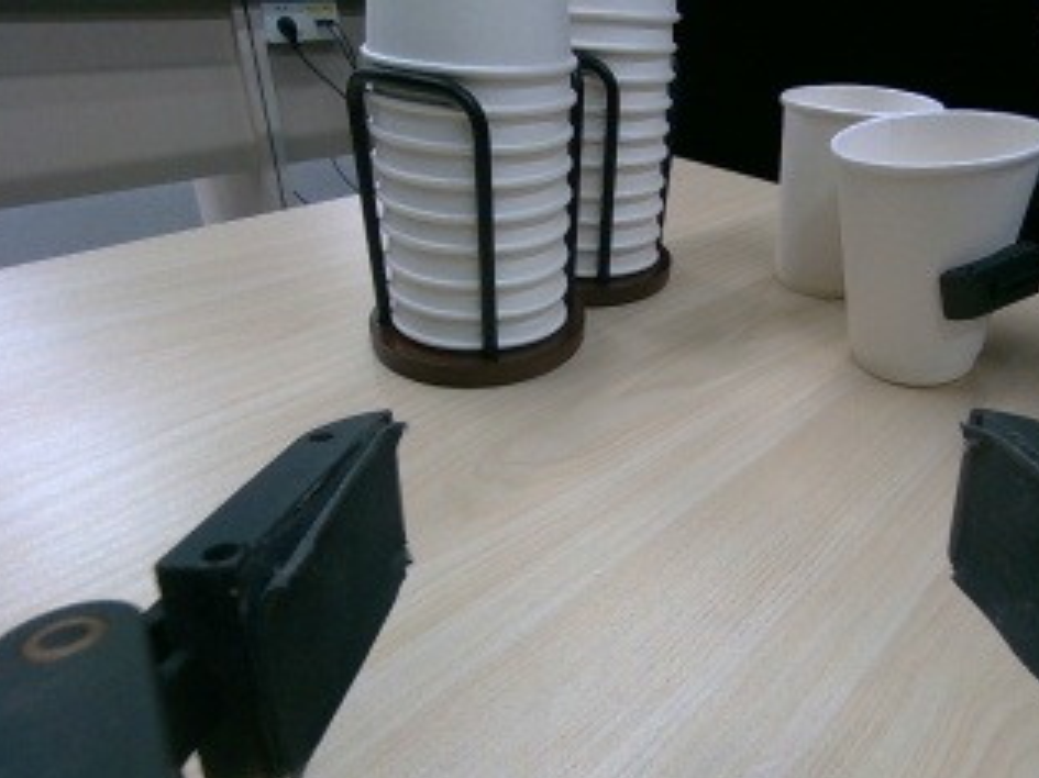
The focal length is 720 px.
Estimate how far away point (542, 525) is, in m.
0.25
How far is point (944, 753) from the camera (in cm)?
18.9
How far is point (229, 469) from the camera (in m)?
0.27
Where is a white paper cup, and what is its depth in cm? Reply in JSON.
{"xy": [935, 182], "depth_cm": 29.1}
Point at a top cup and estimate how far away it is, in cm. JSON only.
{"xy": [430, 34], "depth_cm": 26.1}
